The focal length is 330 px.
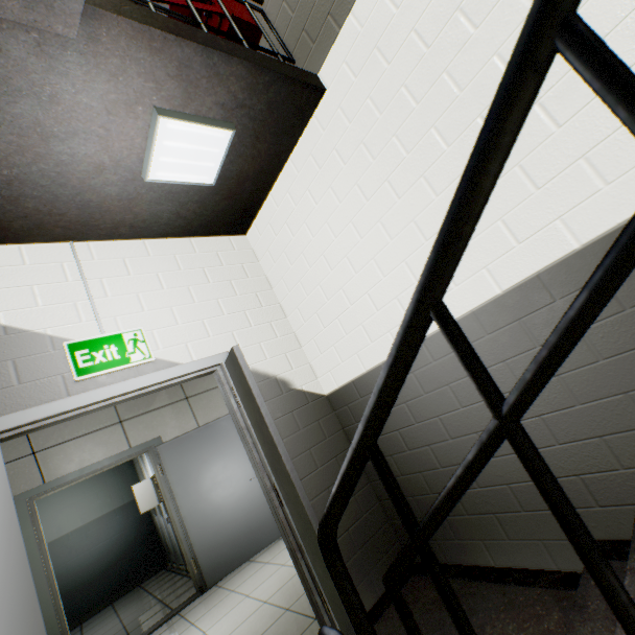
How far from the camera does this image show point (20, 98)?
5.41 feet

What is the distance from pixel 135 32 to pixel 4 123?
2.62ft

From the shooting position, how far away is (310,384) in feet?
10.0

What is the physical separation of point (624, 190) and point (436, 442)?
1.74m

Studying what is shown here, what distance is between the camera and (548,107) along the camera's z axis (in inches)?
59.4

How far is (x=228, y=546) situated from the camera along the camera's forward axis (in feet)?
15.6

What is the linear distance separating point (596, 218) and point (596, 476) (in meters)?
1.26

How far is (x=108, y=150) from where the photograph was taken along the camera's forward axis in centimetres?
207

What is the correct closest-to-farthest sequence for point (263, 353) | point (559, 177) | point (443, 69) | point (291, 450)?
point (559, 177) < point (443, 69) < point (291, 450) < point (263, 353)

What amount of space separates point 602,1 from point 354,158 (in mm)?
1350

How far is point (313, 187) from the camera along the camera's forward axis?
2.69 metres

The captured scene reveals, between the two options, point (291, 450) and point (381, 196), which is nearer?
point (381, 196)

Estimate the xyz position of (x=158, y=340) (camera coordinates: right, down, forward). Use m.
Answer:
(-1.20, 0.18, 2.54)

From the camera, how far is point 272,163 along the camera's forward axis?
2795mm

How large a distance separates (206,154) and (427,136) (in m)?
1.47

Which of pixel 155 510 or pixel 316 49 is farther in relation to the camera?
pixel 155 510

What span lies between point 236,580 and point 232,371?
352 centimetres

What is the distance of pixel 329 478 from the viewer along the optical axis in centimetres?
271

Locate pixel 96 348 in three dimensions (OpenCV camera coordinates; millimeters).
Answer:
(-1483, 209, 2273)

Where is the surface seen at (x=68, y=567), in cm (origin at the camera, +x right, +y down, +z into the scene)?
(-487, 490, 657)

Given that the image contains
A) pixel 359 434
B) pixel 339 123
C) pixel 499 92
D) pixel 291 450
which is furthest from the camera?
pixel 291 450

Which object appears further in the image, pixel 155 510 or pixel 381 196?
pixel 155 510

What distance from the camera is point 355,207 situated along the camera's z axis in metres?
2.42
